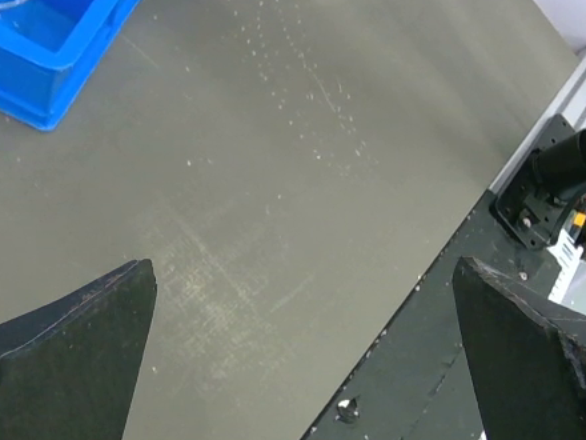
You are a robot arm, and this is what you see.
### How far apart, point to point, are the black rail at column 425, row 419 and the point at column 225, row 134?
26.4cm.

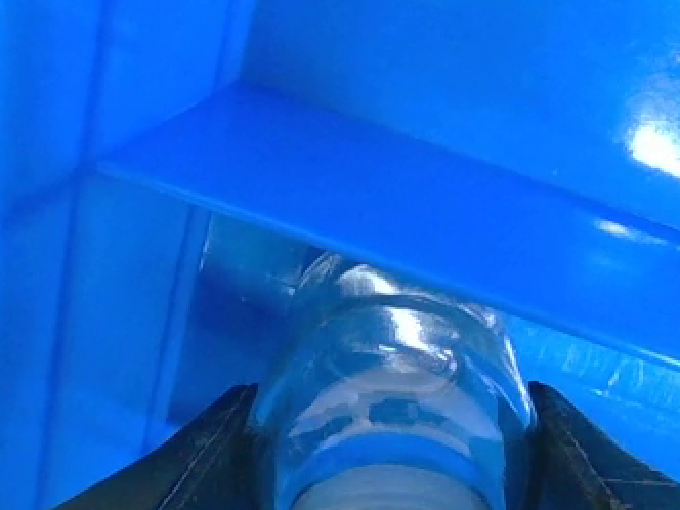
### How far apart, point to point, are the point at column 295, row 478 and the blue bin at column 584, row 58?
9.1cm.

